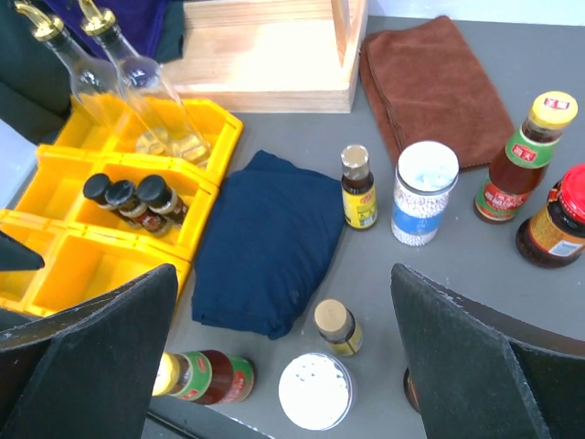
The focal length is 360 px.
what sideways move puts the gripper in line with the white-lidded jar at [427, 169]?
Looks like 5.3 inches right.
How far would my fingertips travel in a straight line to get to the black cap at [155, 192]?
Roughly 14.0 inches.
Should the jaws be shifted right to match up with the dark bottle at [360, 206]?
yes
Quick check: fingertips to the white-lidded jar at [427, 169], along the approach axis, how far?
Approx. 7.0 inches.
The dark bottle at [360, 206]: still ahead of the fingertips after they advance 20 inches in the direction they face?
no
